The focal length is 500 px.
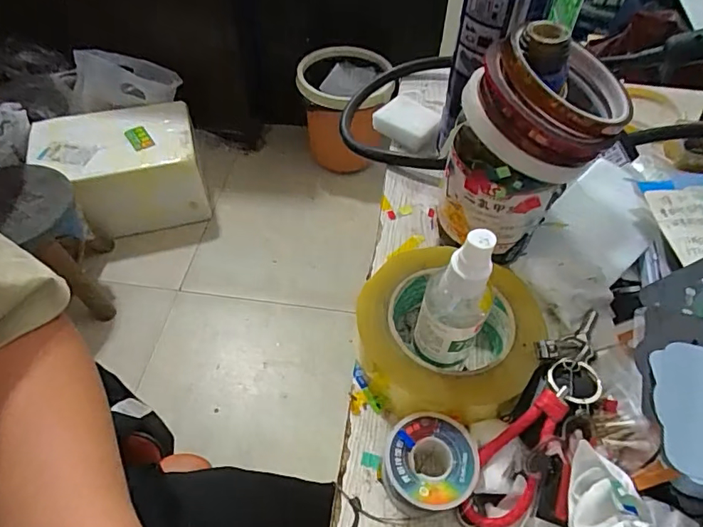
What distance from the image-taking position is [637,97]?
0.580 m

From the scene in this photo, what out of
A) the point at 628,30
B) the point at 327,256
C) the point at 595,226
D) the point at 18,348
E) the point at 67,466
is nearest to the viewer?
the point at 67,466

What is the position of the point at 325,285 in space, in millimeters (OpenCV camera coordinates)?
(-68, 57, 1295)

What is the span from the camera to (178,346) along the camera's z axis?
1.186 m

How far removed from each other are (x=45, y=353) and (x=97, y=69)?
1275mm

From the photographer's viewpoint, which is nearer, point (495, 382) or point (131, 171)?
point (495, 382)

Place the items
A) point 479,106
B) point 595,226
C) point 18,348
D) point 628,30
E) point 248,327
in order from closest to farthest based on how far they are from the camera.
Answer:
point 18,348, point 479,106, point 595,226, point 628,30, point 248,327

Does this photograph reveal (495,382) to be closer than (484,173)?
Yes

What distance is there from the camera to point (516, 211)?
0.354 metres

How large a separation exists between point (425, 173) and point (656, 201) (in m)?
0.194

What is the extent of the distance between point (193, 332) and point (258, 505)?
0.699 m

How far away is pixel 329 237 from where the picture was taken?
143.2cm

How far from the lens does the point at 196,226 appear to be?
56.25 inches

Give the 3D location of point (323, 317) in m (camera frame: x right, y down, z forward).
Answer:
(-0.071, 0.138, 1.257)

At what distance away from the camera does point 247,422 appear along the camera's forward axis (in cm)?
110.9

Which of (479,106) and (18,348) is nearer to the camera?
(18,348)

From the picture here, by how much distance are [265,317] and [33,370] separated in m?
0.990

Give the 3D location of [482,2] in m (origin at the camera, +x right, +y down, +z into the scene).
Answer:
(0.098, -0.196, 0.373)

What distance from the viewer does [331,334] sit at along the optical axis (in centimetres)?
123.3

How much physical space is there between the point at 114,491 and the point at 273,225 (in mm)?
1229

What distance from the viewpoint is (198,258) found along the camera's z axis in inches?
53.84

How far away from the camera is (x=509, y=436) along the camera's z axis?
296 mm

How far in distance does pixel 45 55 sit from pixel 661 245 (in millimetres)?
1508
